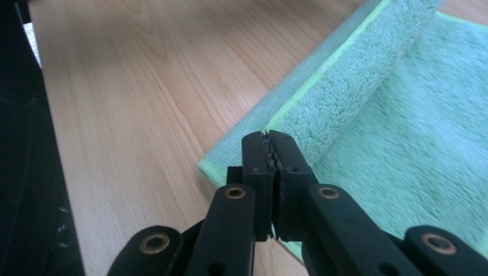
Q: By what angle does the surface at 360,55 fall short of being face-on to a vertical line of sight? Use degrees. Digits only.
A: 37
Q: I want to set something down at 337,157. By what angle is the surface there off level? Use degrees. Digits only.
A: 2
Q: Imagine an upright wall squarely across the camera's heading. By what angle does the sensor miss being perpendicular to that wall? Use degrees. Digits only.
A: 29
